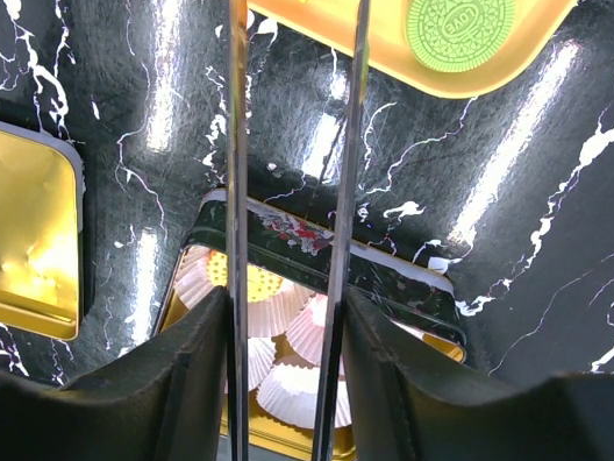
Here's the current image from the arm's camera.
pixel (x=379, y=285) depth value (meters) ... 0.26
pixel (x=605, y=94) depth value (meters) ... 0.22
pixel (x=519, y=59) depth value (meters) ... 0.20
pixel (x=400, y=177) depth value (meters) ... 0.26
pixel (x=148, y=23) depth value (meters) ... 0.22
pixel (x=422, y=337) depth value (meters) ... 0.26
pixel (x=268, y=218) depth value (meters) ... 0.26
